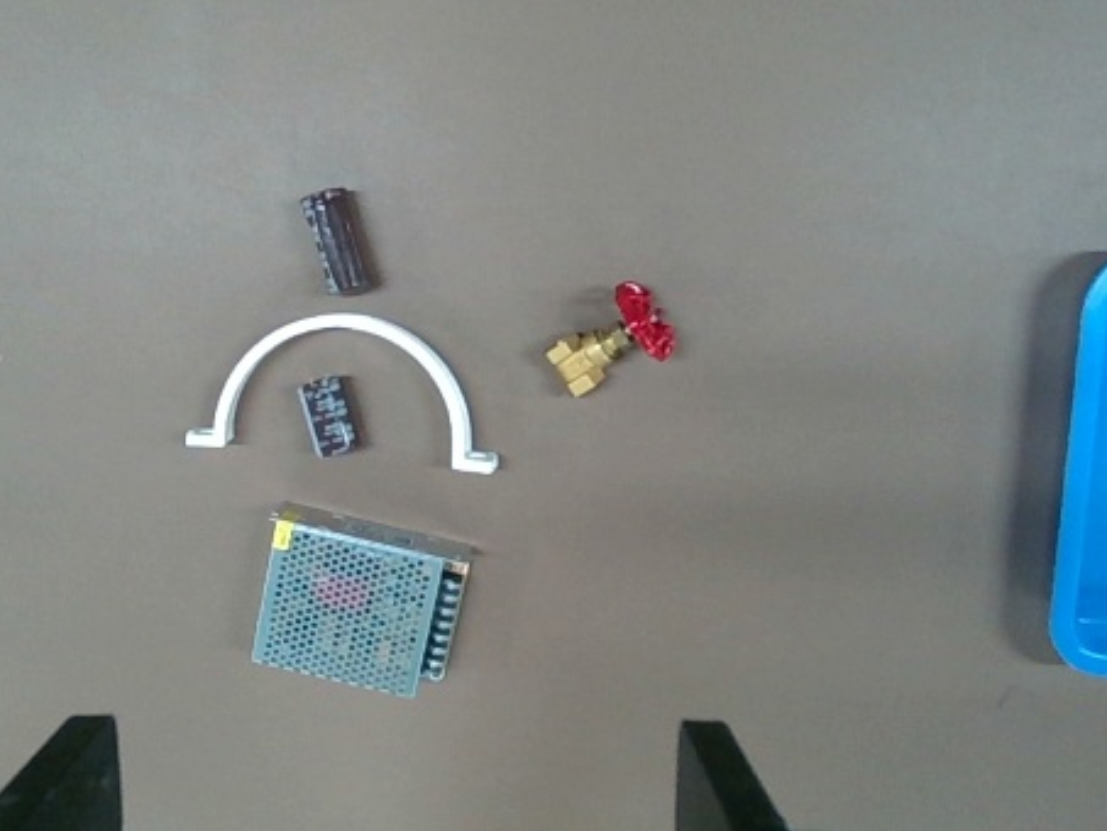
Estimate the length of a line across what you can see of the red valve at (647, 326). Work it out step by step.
True span ≈ 5.2 cm
Opposite edges: (620, 283), (668, 357)
Span in pixels = √((668 − 620)² + (357 − 283)²) = 88 px
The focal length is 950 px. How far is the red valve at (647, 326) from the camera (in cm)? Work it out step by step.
Depth = focal length × true span / span in pixels = 950 × 5.2 / 88 = 56.1 cm
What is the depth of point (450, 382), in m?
0.594
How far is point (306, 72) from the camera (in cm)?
58.6
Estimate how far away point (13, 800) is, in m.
0.122
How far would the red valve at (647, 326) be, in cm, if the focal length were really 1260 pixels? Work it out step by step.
Depth = focal length × true span / span in pixels = 1260 × 5.2 / 88 = 74.5 cm
